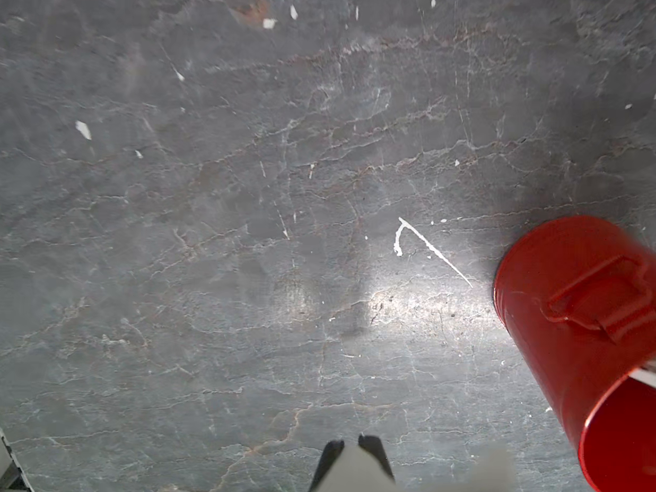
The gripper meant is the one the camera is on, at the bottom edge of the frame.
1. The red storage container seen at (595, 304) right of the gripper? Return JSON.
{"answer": true}
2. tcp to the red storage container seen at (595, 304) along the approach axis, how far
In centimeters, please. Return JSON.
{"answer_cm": 6.8}
